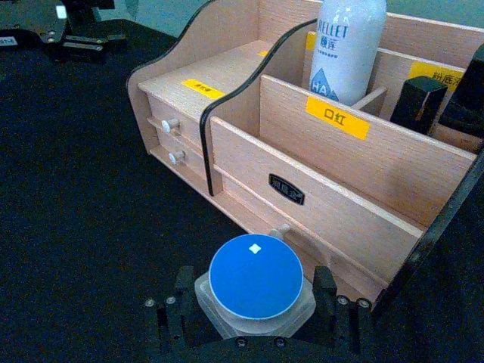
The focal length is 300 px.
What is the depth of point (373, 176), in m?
0.210
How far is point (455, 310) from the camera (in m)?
0.202
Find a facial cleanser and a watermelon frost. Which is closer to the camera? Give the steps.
Facial cleanser: at (347, 49), depth ~ 19.8 cm
Watermelon frost: at (256, 282), depth ~ 16.4 cm
Depths: 16.4 < 19.8
Closer: watermelon frost
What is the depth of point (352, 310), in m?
0.134
